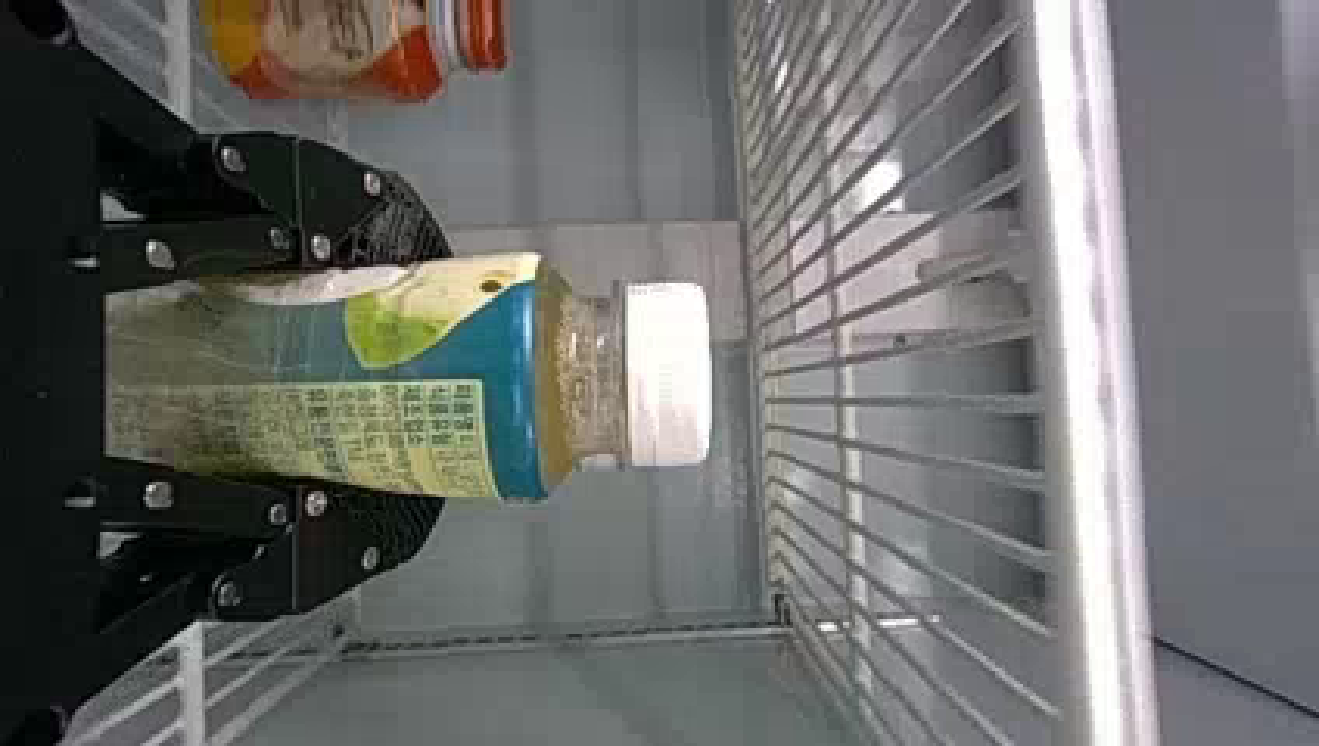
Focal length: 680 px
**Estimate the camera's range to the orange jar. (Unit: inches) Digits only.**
12.1

